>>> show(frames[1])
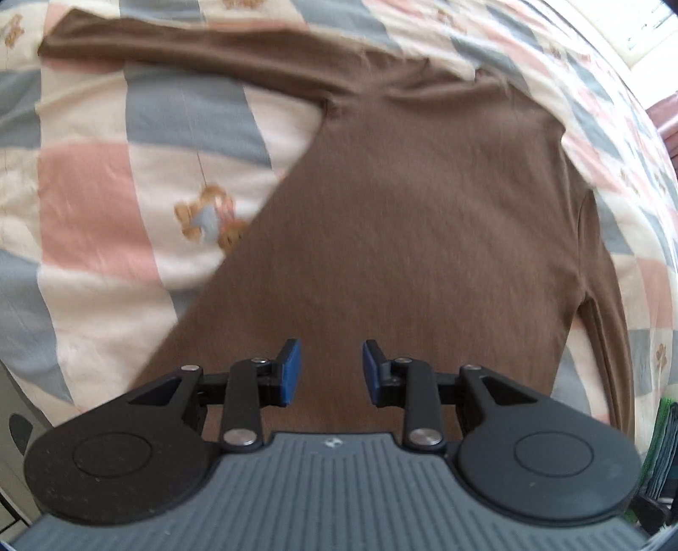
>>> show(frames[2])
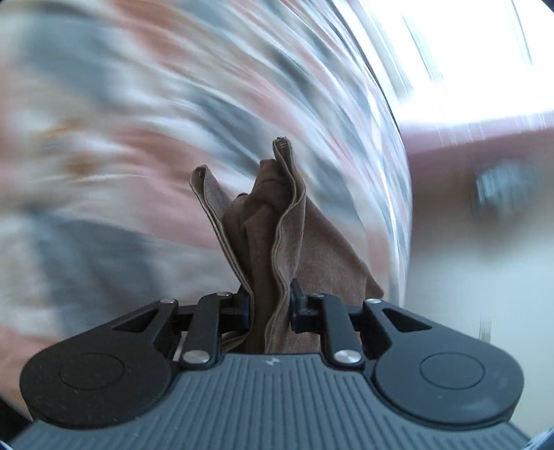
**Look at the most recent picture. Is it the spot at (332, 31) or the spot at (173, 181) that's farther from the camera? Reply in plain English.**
I think the spot at (332, 31).

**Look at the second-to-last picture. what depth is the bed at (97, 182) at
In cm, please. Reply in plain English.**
Somewhere near 21.3 centimeters.

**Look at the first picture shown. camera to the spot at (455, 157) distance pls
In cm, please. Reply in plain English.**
Roughly 30.6 centimeters from the viewpoint.

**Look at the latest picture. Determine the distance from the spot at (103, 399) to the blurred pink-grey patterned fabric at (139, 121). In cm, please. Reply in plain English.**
It's about 26.7 centimeters.

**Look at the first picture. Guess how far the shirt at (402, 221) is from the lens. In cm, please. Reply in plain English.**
The depth is 26.5 centimeters.

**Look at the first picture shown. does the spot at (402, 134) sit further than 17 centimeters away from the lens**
yes

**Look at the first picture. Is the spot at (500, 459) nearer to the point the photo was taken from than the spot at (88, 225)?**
yes

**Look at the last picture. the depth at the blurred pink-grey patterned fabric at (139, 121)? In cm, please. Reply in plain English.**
Its depth is about 23.4 centimeters.

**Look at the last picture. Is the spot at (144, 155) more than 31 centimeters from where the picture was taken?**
no

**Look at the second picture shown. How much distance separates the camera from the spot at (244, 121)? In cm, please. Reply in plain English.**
Looks like 36.9 centimeters.

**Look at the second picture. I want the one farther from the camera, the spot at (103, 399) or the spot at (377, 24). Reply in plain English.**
It's the spot at (377, 24).

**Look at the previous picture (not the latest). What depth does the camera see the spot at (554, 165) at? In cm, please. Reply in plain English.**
About 35.1 centimeters.

